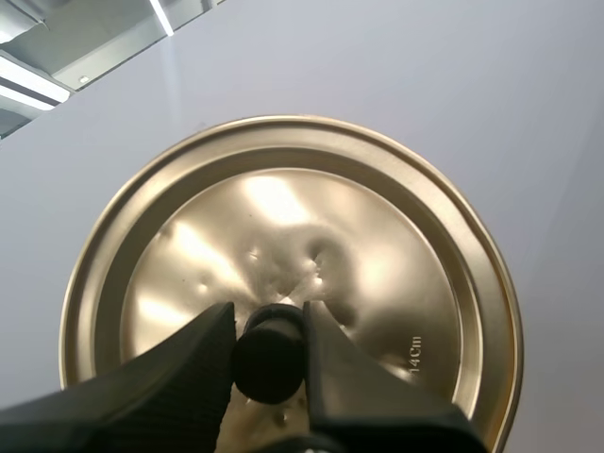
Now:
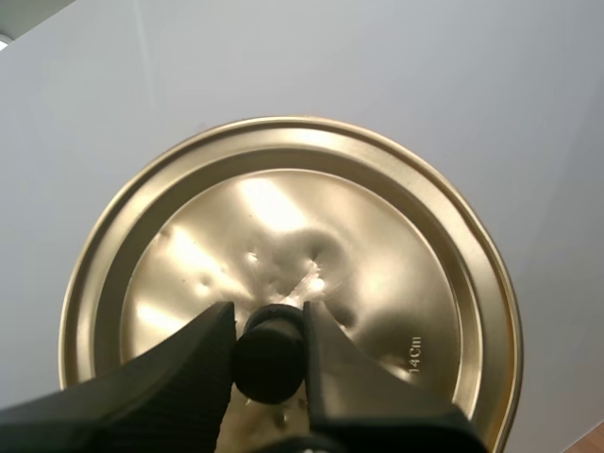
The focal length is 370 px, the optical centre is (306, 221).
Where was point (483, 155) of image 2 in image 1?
[487, 185]
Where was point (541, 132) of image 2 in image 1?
[541, 164]
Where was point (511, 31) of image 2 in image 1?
[510, 73]
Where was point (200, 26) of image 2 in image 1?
[229, 69]
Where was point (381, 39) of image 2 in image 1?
[391, 81]
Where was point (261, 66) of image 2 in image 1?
[283, 104]
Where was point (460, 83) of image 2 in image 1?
[463, 120]
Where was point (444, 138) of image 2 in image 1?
[449, 169]
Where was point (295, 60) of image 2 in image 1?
[314, 99]
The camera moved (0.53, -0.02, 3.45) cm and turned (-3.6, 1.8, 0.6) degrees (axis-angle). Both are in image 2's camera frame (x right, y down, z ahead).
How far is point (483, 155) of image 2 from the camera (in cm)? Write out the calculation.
Same point in image 1: (487, 185)
Lens distortion: small
Corrected for the turn = (487, 185) rotated by (3.6, -1.8, -0.6) degrees = (474, 160)
Parallax in x = 474 - 483 = -9 px, too small to triangulate
Estimated depth ≈ 41.2 cm
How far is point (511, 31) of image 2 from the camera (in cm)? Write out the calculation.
Same point in image 1: (510, 73)
Lens distortion: small
Corrected for the turn = (510, 73) rotated by (3.6, -1.8, -0.6) degrees = (499, 46)
Parallax in y = 46 - 31 = 15 px
Pixels from centre = 46 - 221 = -175 px
Depth = (focal length * move down - pixels from centre * move ahead) / parallax = (370 * (-0.02) - (-175) * 3.45) / 15 = (-7.4 - (-603.75)) / 15 = 596.35 / 15 = 39.8 cm
